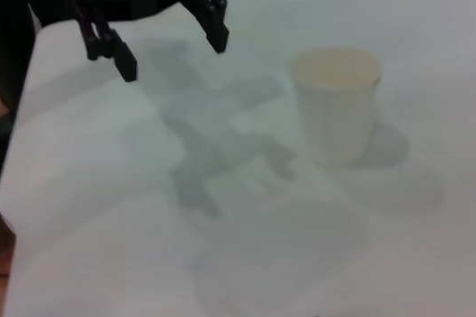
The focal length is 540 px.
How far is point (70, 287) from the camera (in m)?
0.371
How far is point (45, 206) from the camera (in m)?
0.444
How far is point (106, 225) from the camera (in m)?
0.418
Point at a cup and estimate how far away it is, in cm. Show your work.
Pixel: (346, 129)
Opposite edges: (331, 47), (354, 162)
Apparent span = sqrt((354 - 331)^2 + (162 - 47)^2) = 117 px
True span: about 9.8 cm
Depth = focal length * true span / apparent span = 540 * 9.8 / 117 = 45.2 cm
